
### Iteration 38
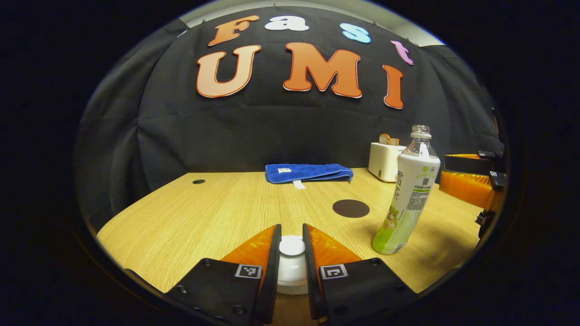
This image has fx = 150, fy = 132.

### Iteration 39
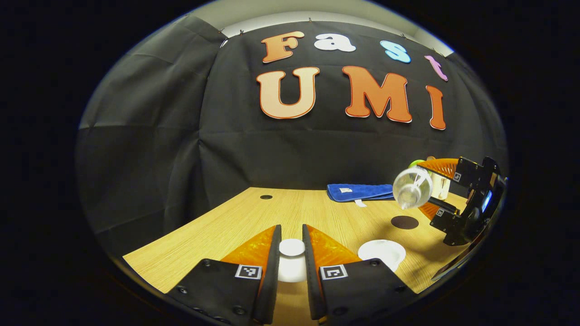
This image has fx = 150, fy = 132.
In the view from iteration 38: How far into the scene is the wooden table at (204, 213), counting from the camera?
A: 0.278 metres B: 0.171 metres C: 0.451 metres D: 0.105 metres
A
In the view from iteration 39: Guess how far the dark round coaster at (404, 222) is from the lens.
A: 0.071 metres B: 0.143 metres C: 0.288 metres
C
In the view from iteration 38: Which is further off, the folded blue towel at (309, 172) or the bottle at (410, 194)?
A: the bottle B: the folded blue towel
B
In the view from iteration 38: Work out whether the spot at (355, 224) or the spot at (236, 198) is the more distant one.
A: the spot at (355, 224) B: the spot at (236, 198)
B
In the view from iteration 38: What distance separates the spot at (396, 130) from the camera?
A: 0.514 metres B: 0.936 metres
A
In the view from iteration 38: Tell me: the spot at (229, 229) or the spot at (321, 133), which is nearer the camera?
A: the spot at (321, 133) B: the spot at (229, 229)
B
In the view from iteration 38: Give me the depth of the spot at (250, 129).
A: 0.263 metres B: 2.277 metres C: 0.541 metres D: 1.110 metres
C
